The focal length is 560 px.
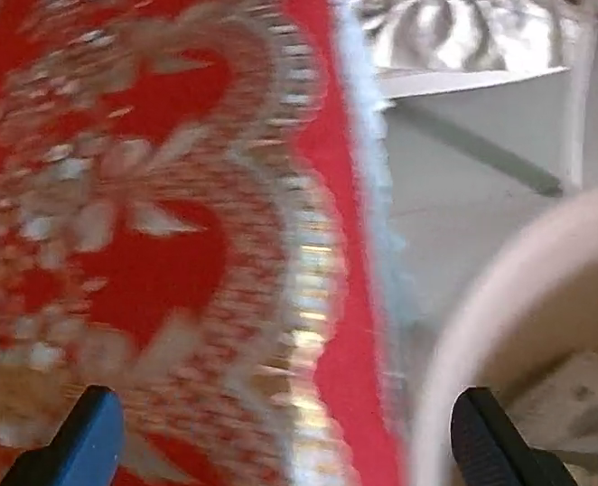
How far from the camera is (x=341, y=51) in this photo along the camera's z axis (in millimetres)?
304

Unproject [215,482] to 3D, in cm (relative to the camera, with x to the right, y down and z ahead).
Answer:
(-2.8, 8.2, 17.8)

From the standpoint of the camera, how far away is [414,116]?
116.1cm

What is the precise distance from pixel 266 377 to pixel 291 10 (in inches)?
8.10

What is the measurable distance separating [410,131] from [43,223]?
982mm

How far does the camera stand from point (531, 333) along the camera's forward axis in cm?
34.5

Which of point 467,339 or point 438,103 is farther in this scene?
point 438,103

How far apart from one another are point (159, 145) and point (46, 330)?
10.3 centimetres

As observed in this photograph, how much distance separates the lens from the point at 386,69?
0.709 m

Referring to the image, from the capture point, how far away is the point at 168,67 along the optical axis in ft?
0.966

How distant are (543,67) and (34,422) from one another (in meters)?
0.737

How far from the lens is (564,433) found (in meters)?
0.380

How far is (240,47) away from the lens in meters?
0.285

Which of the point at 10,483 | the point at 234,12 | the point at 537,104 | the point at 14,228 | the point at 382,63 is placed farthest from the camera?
the point at 537,104

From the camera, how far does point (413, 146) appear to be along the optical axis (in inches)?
44.45

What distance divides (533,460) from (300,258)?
0.461 feet

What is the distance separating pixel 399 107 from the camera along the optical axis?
3.878ft

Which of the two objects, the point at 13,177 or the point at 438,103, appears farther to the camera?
the point at 438,103

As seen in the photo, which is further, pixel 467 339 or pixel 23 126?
pixel 23 126

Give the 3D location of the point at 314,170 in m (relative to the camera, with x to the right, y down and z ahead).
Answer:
(0.007, -0.031, 0.239)

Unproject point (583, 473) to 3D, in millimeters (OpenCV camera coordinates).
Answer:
(225, 179, 371)

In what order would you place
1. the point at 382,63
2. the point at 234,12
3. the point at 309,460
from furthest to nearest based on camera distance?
the point at 382,63
the point at 234,12
the point at 309,460

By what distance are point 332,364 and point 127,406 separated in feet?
0.263
